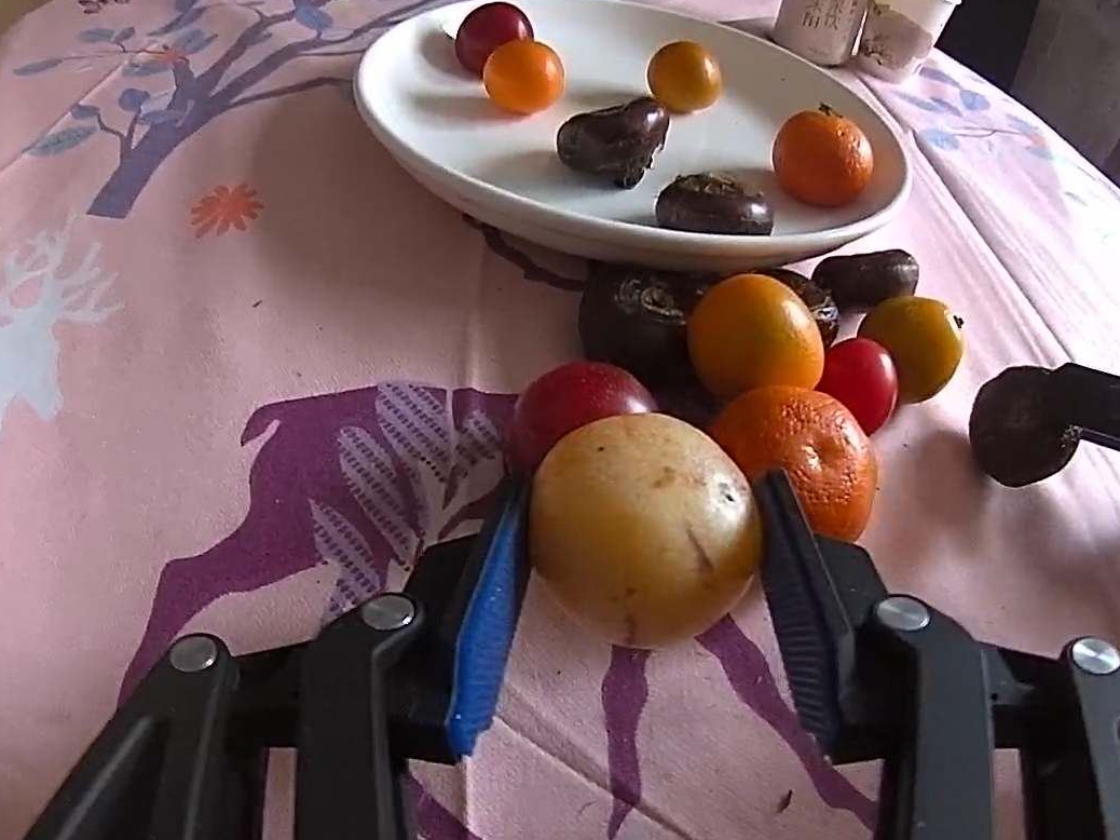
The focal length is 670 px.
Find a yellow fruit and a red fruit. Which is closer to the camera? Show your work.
Yellow fruit: at (644, 528), depth ≈ 9.9 cm
Red fruit: at (574, 398), depth ≈ 15.0 cm
Compare the depths: 9.9 < 15.0
Answer: yellow fruit
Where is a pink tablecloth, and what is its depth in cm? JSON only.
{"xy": [110, 479], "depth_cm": 13.5}
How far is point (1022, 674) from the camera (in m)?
0.068
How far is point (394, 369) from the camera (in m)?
0.186
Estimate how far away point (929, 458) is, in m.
0.201
